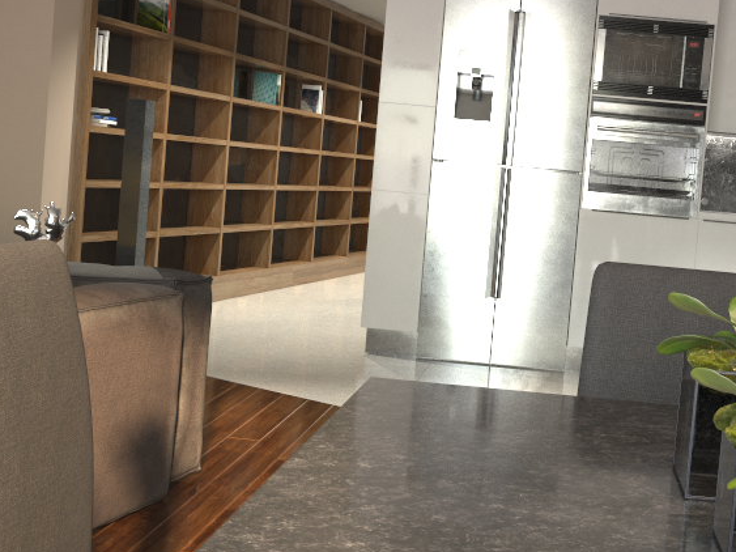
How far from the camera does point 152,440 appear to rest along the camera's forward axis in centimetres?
355

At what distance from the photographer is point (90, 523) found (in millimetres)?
1734

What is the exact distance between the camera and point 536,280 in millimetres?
6612

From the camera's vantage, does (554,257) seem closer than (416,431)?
No

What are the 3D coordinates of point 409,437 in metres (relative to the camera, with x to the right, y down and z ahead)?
(0.06, 0.21, 1.51)

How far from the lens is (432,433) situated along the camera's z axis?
1543mm

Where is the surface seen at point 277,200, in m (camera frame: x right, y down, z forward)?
(-0.77, -0.66, 10.26)

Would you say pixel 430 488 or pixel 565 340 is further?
pixel 565 340

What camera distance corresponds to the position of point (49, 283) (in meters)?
1.63

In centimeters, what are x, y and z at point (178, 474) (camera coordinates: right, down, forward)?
(-61, 64, 390)

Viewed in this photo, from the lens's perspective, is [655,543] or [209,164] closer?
[655,543]

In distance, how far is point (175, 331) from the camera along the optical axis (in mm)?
3633

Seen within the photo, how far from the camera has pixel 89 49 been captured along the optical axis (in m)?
6.77

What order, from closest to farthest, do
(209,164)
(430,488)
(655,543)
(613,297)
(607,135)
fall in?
(655,543), (430,488), (613,297), (607,135), (209,164)

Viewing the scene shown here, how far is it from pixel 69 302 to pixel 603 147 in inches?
204

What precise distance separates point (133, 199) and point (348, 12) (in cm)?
656

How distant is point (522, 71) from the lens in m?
6.52

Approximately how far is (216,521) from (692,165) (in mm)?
3891

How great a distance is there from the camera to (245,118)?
31.0 ft

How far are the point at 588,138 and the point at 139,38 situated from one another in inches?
122

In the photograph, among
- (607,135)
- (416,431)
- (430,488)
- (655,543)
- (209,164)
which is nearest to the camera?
(655,543)

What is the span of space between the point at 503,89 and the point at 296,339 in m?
1.99

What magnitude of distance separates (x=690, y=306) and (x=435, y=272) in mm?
5397
